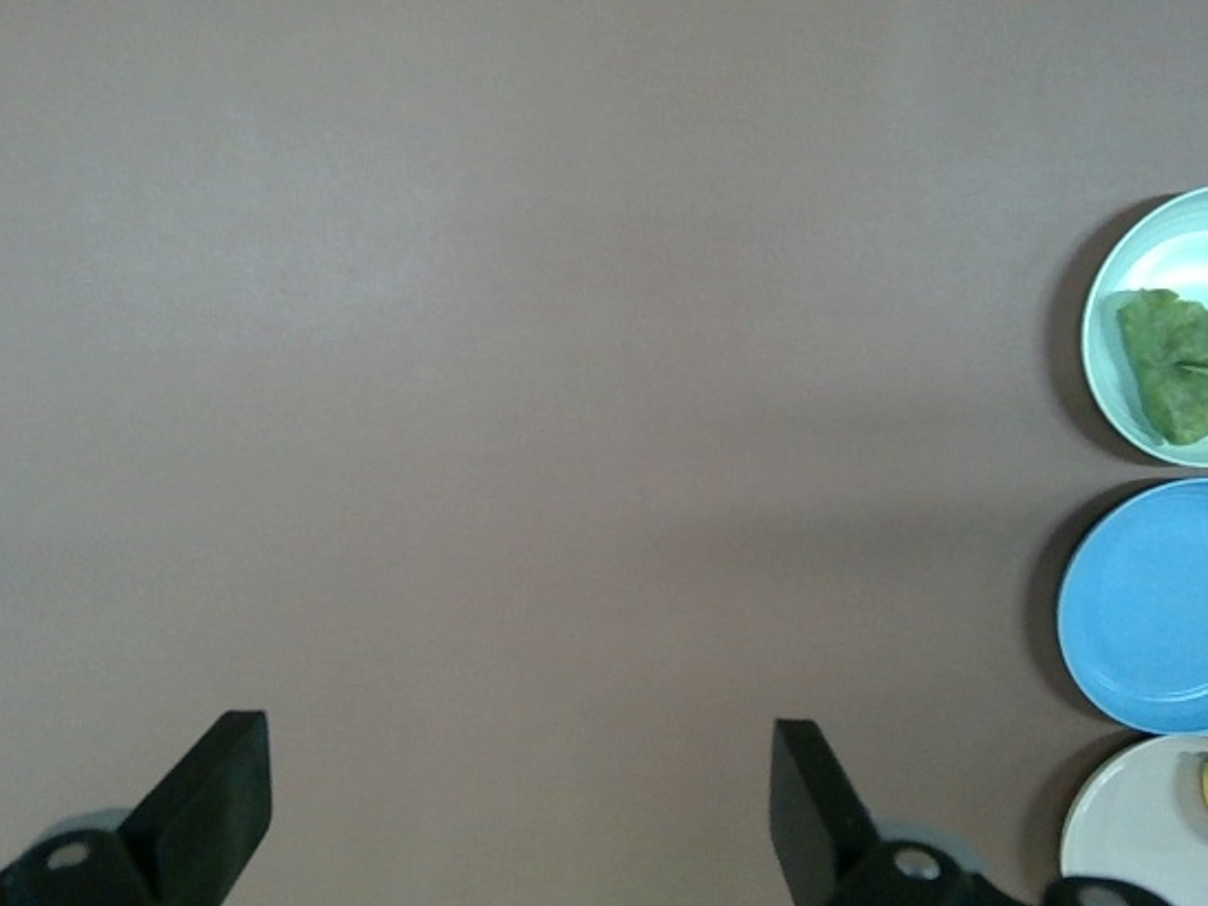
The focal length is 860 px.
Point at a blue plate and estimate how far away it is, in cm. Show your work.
Location: (1169, 583)
Opposite edges: (1166, 483), (1166, 732)
Apparent size = 732 - 483 = 249 px
True size ~ 18.7 cm
Depth = focal length * true size / apparent size = 860 * 18.7 / 249 = 64.6 cm
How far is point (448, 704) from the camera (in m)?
0.655
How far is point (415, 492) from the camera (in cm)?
63.4
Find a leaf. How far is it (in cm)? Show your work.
Location: (1182, 344)
Opposite edges: (1191, 301), (1197, 439)
Apparent size = sqrt((1197 - 1191)**2 + (439 - 301)**2) = 138 px
True size ~ 9.7 cm
Depth = focal length * true size / apparent size = 860 * 9.7 / 138 = 60.4 cm
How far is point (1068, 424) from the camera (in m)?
0.625
